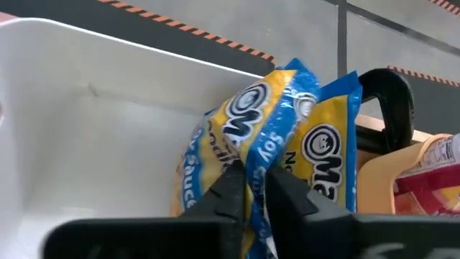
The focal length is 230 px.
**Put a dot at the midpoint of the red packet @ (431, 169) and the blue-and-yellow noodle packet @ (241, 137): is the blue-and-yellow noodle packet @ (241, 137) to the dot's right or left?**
left

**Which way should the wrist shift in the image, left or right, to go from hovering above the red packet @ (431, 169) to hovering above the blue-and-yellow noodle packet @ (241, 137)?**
left

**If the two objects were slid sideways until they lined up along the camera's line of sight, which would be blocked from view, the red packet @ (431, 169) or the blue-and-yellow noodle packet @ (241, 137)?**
the red packet

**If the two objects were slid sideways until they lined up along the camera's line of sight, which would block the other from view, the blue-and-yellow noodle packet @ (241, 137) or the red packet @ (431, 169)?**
the blue-and-yellow noodle packet

